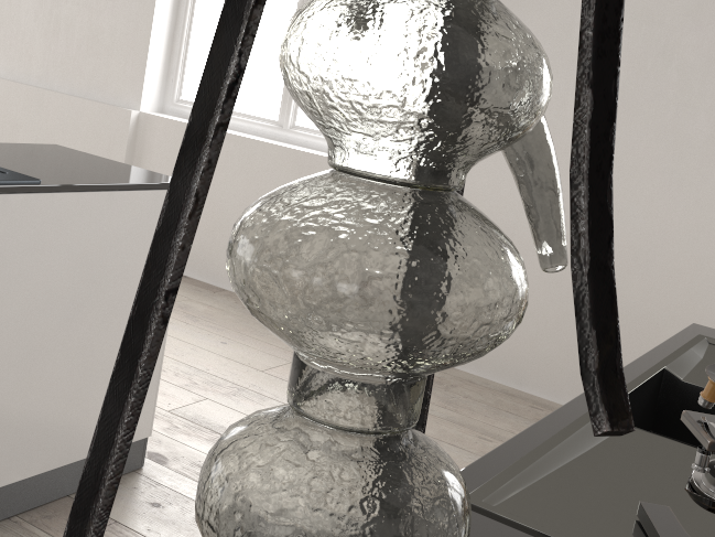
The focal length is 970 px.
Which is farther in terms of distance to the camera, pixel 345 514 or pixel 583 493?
pixel 583 493

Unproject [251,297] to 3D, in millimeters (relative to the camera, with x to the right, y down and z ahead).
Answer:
(-34, 9, 315)

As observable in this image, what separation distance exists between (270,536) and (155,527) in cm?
249

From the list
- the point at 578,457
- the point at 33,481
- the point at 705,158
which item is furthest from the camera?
the point at 705,158

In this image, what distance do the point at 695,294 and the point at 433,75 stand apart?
3996 millimetres

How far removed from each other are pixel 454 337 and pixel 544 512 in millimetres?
794

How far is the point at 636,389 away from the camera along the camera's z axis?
60.9 inches

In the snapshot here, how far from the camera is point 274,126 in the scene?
17.2 ft

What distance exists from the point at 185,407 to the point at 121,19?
9.40 ft

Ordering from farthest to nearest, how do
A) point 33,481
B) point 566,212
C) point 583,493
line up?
point 566,212
point 33,481
point 583,493

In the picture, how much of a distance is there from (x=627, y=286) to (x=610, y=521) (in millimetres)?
3252

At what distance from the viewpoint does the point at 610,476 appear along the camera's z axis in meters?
1.18

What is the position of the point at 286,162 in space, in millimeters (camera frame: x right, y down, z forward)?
(-365, -549, 5027)

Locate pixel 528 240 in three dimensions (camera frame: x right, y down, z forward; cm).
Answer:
(77, -13, 438)

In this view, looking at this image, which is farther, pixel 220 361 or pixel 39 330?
pixel 220 361

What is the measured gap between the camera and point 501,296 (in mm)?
311

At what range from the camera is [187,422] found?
11.2 ft

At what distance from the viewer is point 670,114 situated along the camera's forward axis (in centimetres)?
401

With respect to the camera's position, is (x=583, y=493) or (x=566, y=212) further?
(x=566, y=212)

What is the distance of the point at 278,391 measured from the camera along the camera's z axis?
12.7 feet

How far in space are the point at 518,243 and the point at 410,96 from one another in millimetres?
4185

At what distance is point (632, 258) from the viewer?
13.6ft

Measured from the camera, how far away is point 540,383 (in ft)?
14.5
